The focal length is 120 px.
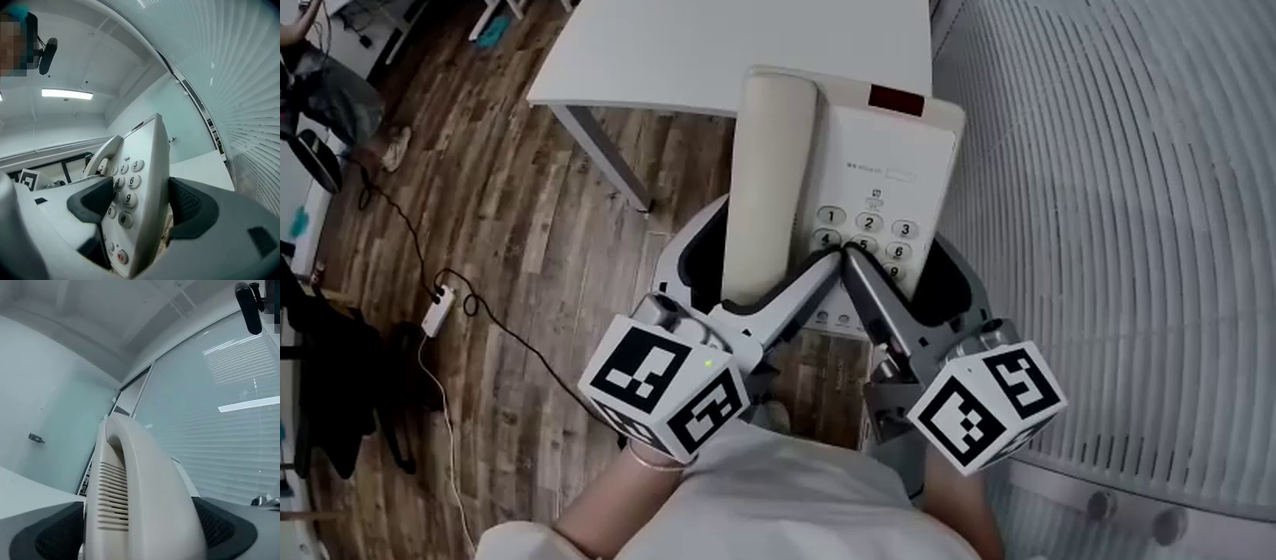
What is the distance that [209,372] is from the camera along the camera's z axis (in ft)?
2.01

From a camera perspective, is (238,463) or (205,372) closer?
(238,463)

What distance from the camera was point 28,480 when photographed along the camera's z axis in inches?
22.52

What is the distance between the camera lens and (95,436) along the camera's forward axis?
5.602 feet

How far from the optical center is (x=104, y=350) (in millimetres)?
2204

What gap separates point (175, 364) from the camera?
959 millimetres

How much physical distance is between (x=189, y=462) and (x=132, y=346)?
2.60 metres

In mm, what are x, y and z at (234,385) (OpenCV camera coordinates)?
(407, -161, 455)

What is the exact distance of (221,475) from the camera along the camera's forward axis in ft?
1.09

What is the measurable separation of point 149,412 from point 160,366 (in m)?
0.57

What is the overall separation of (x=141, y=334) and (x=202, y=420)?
88.84 inches

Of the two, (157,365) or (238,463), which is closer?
(238,463)

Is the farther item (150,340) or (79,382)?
(150,340)

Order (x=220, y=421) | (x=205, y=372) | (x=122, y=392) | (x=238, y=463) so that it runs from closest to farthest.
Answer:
(x=238, y=463) → (x=220, y=421) → (x=205, y=372) → (x=122, y=392)

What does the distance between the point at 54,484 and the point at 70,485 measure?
0.758 feet

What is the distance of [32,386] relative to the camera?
52.08 inches

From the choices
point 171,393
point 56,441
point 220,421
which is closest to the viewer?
point 220,421

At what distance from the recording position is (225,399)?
46.5 centimetres

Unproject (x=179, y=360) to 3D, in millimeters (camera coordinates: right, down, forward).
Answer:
(318, -482, 936)

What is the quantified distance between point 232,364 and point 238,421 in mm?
325

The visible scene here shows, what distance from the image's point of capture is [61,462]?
4.510ft

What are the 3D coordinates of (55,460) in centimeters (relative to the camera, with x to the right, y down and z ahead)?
(-110.4, 50.4, 133.7)

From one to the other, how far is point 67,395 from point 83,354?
0.90m
